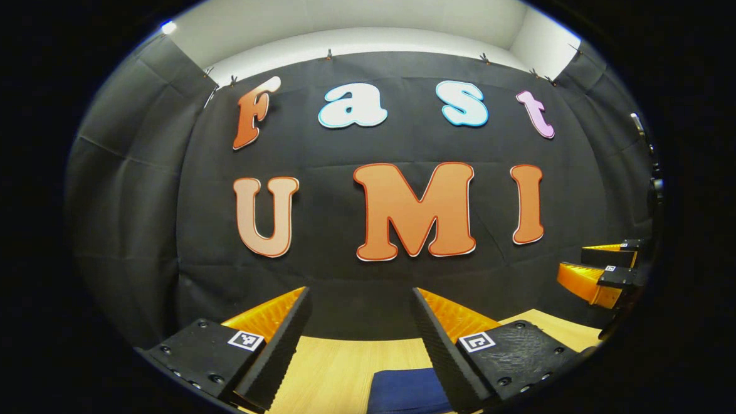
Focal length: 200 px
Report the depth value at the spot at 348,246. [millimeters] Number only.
546
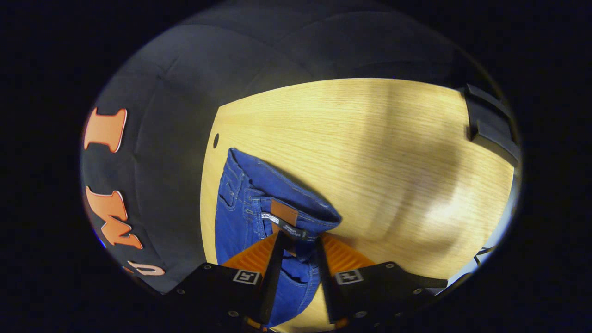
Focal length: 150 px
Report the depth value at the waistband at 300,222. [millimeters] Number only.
118
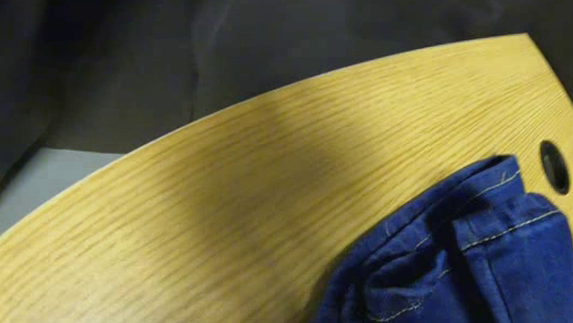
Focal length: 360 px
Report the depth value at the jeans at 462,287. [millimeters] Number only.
146
